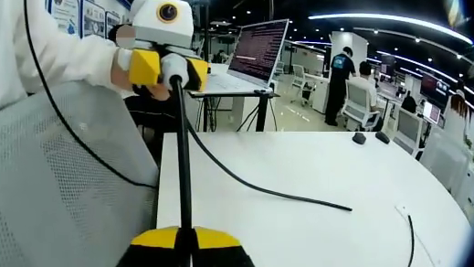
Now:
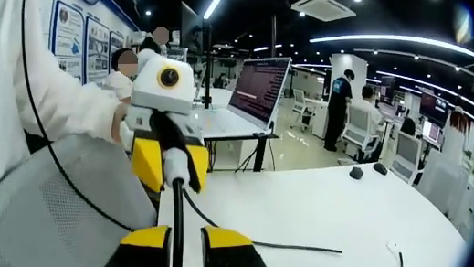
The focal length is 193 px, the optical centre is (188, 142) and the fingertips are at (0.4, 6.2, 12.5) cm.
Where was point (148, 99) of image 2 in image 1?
[147, 33]
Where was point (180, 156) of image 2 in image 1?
[179, 60]
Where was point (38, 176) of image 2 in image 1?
[34, 115]
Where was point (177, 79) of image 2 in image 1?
[176, 14]
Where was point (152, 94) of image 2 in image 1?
[152, 28]
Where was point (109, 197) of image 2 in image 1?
[110, 149]
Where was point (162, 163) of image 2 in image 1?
[160, 64]
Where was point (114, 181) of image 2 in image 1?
[115, 132]
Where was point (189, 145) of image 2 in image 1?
[189, 58]
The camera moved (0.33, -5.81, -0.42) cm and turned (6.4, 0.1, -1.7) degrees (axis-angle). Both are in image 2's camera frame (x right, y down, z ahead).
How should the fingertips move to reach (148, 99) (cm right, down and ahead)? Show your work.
Match in image 1: (147, 33)
Lens distortion: too large to triangulate
Depth ≈ 22.0 cm
Right of the camera ≈ -4.7 cm
Down from the camera ≈ -5.1 cm
Offset = (right, down, depth) - fingertips = (-4.7, -5.1, 22.0) - (0.4, 6.2, 12.5) = (-5.1, -11.3, 9.5) cm
Is that point where the fingertips would close? no
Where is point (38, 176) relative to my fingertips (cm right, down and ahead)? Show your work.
Match in image 1: (34, 115)
Lens distortion: too large to triangulate
Depth ≈ 18.2 cm
Right of the camera ≈ -18.4 cm
Down from the camera ≈ 4.1 cm
Offset = (right, down, depth) - fingertips = (-18.4, 4.1, 18.2) - (0.4, 6.2, 12.5) = (-18.8, -2.1, 5.7) cm
Is that point where the fingertips would close? no
